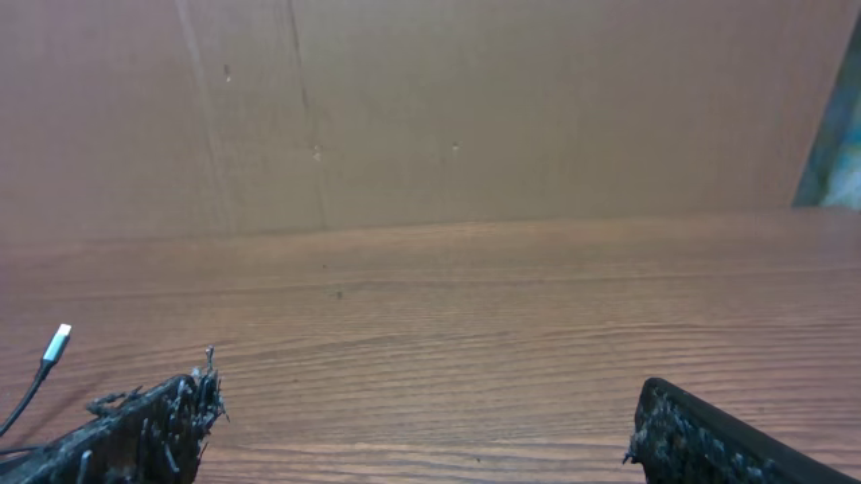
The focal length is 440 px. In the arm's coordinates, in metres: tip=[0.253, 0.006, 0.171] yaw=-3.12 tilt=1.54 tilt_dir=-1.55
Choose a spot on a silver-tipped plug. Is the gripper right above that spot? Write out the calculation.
Silver-tipped plug: pixel (55, 346)
Spot straight below the gripper: below the image
Gap right in the image: about -0.306 m
Gap up in the image: about 0.198 m
Image right, in the arm's axes = (cos(yaw), sin(yaw)) = (cos(-3.12), sin(-3.12)) = (-1.000, -0.022)
Image up, in the arm's axes = (-sin(yaw), cos(yaw)) = (0.022, -1.000)
Move = gap right * image right + gap up * image up = -0.306 * (-1.000, -0.022) + 0.198 * (0.022, -1.000) = (0.310, -0.191) m
New position = tip + move = (0.253, 0.006) + (0.310, -0.191) = (0.563, -0.185) m
Length of the move = sqrt(0.310^2 + (-0.191)^2) = 0.364 m
Lined up (within 0.02 m)? 0.364 >= 0.02, so no
